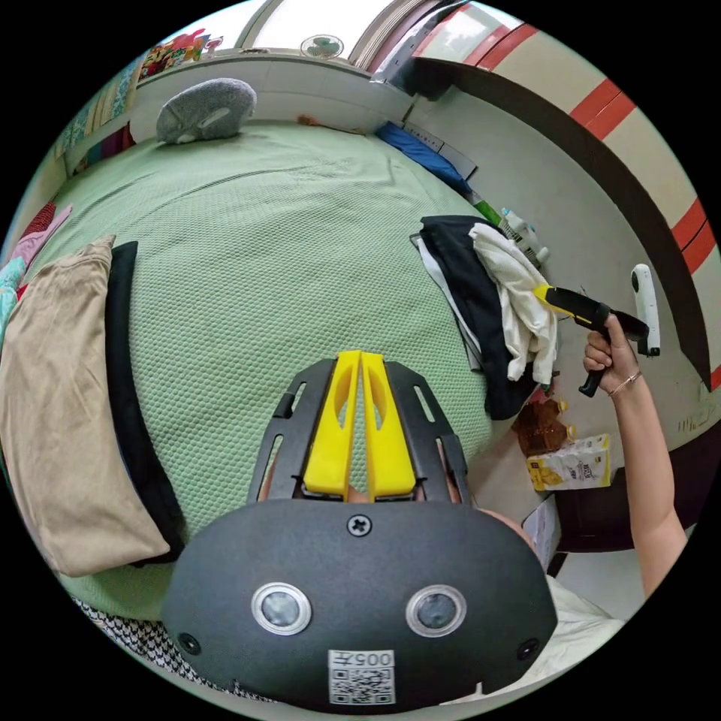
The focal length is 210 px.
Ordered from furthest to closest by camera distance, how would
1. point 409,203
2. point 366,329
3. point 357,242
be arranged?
1. point 409,203
2. point 357,242
3. point 366,329

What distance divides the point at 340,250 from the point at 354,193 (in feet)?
0.982

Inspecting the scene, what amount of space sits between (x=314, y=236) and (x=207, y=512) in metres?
0.496

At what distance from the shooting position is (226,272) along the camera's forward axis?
286mm

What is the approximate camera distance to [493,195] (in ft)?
3.184

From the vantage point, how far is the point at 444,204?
28.88 inches

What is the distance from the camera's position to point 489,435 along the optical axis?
39.1 cm

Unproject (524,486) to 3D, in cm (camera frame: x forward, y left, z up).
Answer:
(117.3, -124.0, -92.6)

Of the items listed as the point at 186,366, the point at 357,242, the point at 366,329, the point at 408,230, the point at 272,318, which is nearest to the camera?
the point at 186,366

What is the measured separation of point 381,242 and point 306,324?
298mm

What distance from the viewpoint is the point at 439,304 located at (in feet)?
1.416

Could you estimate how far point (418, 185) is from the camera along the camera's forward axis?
735 mm

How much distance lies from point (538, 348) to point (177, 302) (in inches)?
26.13

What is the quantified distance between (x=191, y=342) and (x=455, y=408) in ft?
1.450

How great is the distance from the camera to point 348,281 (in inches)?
14.48

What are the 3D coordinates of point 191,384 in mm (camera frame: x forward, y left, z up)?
(220, 223, -24)

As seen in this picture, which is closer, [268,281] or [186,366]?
[186,366]

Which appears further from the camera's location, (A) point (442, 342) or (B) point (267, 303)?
(A) point (442, 342)

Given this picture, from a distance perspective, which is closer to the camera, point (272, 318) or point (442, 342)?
point (272, 318)

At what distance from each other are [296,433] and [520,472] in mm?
1832

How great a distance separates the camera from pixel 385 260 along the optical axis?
426 millimetres

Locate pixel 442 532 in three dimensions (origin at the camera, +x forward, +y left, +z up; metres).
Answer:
(0.044, -0.021, -0.045)

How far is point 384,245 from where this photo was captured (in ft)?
1.467
